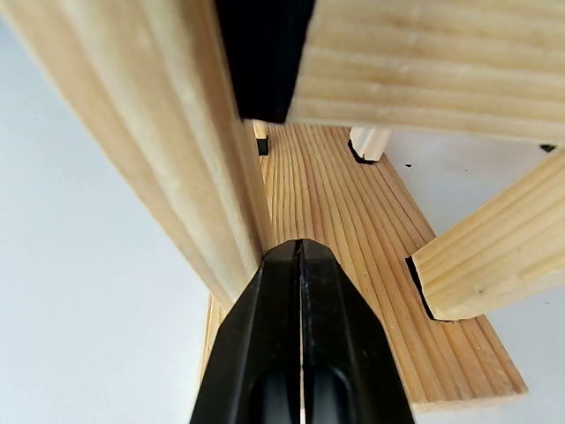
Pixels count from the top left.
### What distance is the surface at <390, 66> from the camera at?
Looks like 1.9 inches.

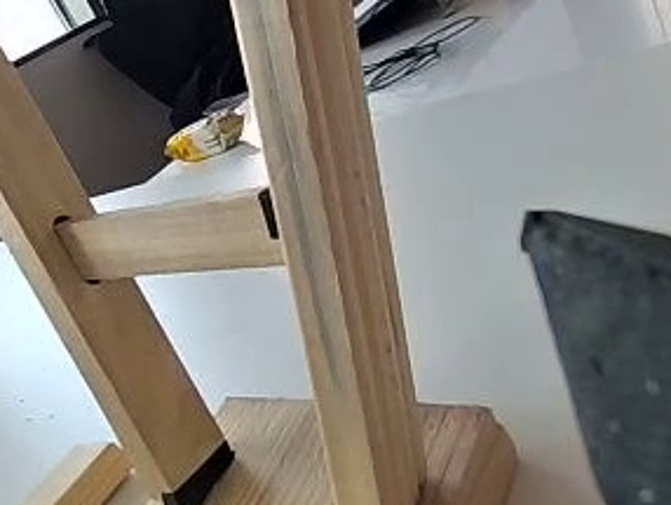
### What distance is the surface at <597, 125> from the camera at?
Looks like 18.8 inches.

